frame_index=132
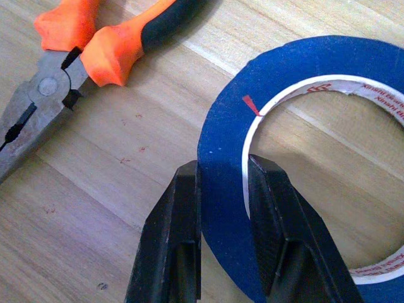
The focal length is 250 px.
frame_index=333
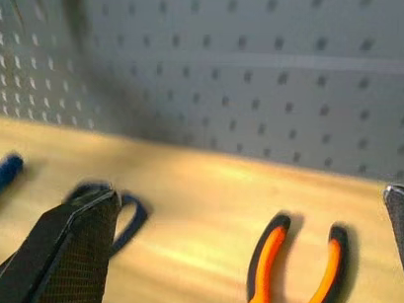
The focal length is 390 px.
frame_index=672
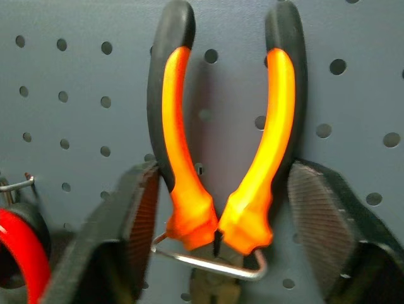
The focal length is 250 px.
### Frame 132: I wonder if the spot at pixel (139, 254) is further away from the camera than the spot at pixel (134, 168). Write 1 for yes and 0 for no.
0

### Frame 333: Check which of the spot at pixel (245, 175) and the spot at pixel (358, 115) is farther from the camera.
the spot at pixel (245, 175)

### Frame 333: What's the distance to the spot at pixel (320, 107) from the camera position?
27.6 cm

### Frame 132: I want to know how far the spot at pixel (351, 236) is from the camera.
10.4 cm

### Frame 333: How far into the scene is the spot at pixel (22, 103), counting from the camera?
44.1 cm

